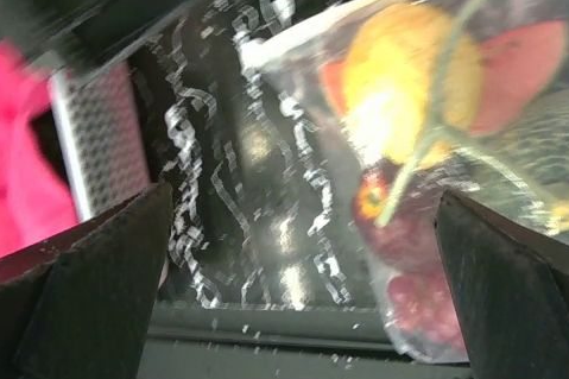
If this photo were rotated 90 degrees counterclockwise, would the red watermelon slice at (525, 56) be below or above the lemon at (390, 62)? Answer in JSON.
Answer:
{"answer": "above"}
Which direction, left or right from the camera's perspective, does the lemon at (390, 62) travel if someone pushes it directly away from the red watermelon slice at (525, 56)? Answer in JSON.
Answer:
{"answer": "left"}
